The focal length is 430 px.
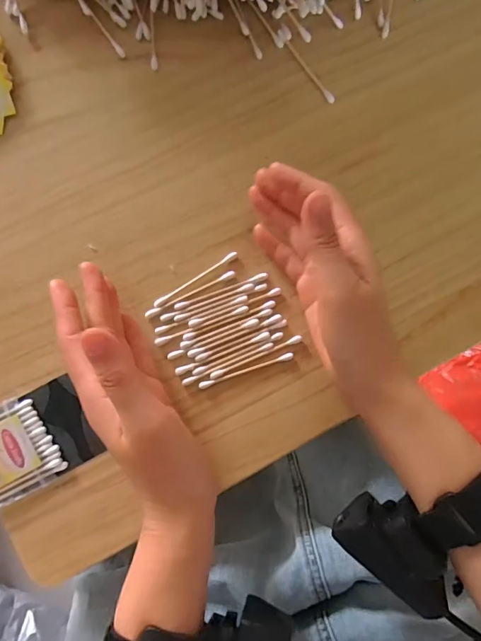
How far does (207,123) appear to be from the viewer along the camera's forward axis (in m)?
0.330

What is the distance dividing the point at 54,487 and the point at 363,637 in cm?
23.3

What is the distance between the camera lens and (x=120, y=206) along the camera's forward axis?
0.323m

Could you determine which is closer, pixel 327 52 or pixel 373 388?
pixel 373 388

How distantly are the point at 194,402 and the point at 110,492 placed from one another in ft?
0.280

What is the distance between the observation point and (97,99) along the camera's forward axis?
0.331 meters

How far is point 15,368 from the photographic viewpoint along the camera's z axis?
0.311 metres

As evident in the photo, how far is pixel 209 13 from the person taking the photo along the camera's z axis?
0.336 metres

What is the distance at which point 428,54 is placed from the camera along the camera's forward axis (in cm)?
34.2

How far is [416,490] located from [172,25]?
0.371 metres

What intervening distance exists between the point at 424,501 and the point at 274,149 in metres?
0.262

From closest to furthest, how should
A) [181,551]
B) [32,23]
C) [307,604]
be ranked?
[181,551], [307,604], [32,23]

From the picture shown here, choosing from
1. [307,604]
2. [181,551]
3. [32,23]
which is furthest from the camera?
[32,23]

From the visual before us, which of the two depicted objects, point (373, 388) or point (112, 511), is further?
point (112, 511)

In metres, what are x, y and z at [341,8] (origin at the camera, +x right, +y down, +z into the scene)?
(0.080, -0.247, 0.339)

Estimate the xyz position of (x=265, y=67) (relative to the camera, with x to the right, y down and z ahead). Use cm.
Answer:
(2.0, -19.8, 33.7)

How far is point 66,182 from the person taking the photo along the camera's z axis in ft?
1.063

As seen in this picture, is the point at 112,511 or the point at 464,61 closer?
the point at 112,511

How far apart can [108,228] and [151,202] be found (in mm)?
38

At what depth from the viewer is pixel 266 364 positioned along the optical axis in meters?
0.316

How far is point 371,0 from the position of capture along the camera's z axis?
34.3cm

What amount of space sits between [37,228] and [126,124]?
0.342 feet

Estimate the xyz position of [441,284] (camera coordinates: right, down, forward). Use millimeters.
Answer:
(154, -28, 329)
